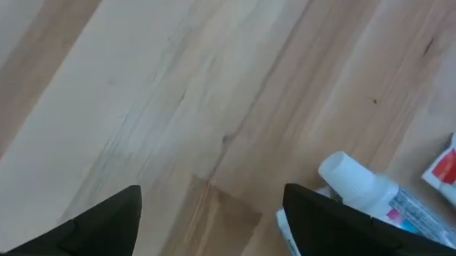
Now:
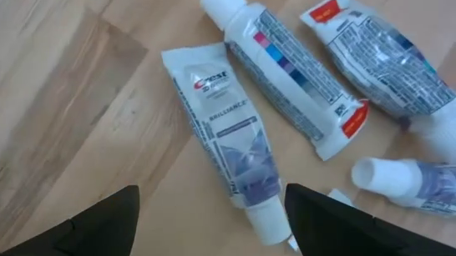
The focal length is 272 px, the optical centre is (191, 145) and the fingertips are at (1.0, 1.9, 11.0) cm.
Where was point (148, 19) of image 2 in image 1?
[258, 181]
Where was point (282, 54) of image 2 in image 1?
[418, 229]
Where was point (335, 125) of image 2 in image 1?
out of view
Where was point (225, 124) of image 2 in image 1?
out of view
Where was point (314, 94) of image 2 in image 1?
out of view
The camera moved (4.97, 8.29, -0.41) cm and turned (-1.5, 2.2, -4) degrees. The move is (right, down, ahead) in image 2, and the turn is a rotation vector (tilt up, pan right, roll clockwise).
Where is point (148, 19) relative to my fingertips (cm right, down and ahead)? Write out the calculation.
Same point in image 1: (258, 181)
Lens distortion: small
Without the rotation = (258, 181) rotated by (1.5, -2.2, 4) degrees = (244, 178)
Disparity in y = 178 − 19 = 159 px
Pixels from centre = 178 − 145 = 33 px
Depth = (focal length × move down − pixels from centre × move ahead) ÷ disparity = (272 × 8.29 − 33 × (-0.41)) ÷ 159 = (2254.88 − (-13.53)) ÷ 159 = 2268.41 ÷ 159 = 14.3 cm
Right of the camera = (x − centre x) × depth ÷ focal length = (148 − 191) × 14.3 ÷ 272 = -2.3 cm
Down from the camera = (y − centre y) × depth ÷ focal length = (19 − 145) × 14.3 ÷ 272 = -6.6 cm
From the fingertips = (right, down, depth) − fingertips = (-2.3, -6.6, 14.3) − (1.0, 1.9, 11.0) = (-3.3, -8.5, 3.3) cm
If I closed now, would that point be between the fingertips? no
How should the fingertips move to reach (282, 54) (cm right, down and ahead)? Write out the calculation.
Same point in image 1: (418, 229)
Lens distortion: small
Without the rotation = (418, 229) rotated by (1.5, -2.2, 4) degrees = (393, 234)
Disparity in y = 234 − 54 = 180 px
Pixels from centre = 234 − 145 = 89 px
Depth = (focal length × move down − pixels from centre × move ahead) ÷ disparity = (272 × 8.29 − 89 × (-0.41)) ÷ 180 = (2254.88 − (-36.49)) ÷ 180 = 2291.37 ÷ 180 = 12.7 cm
Right of the camera = (x − centre x) × depth ÷ focal length = (282 − 191) × 12.7 ÷ 272 = 4.2 cm
Down from the camera = (y − centre y) × depth ÷ focal length = (54 − 145) × 12.7 ÷ 272 = -4.2 cm
From the fingertips = (right, down, depth) − fingertips = (4.2, -4.2, 12.7) − (1.0, 1.9, 11.0) = (3.2, -6.1, 1.7) cm
If I closed now, would that point be between the fingertips? no
